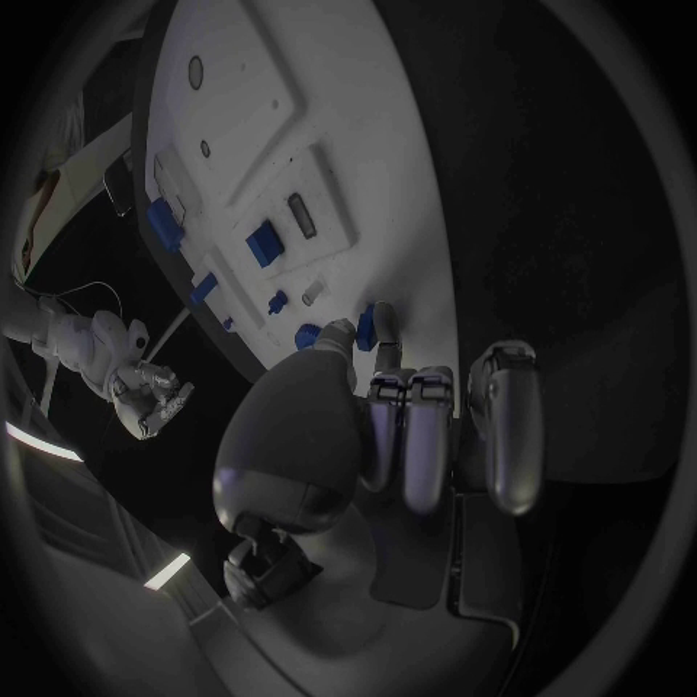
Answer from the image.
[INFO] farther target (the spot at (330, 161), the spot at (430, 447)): the spot at (330, 161)
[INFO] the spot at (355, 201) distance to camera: 0.10 metres
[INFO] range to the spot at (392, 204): 0.09 metres
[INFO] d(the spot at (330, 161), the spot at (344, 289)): 0.08 metres
